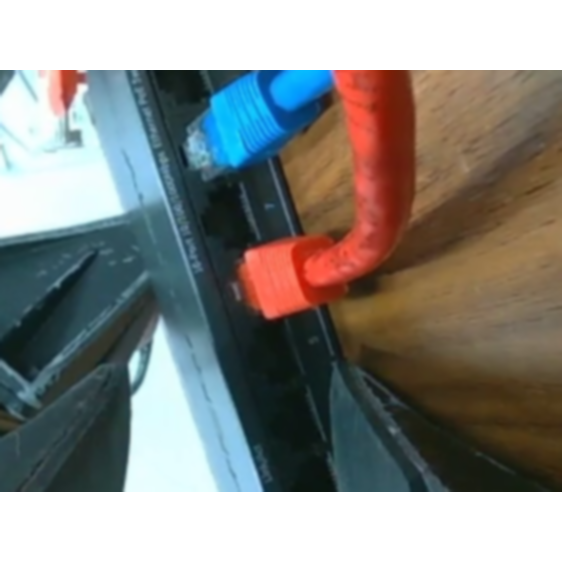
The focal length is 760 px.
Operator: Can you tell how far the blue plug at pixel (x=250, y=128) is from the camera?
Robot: 126 millimeters.
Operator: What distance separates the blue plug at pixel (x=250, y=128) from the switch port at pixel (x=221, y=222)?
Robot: 30 millimeters.
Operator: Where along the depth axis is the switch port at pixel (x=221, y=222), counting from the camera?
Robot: 152 millimeters.
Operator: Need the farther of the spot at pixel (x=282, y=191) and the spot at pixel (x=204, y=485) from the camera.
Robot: The spot at pixel (x=204, y=485).
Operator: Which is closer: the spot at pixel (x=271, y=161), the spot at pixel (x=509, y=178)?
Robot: The spot at pixel (x=509, y=178).
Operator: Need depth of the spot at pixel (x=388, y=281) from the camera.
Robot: 122 millimeters.
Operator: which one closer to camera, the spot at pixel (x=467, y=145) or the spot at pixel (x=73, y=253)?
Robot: The spot at pixel (x=467, y=145).
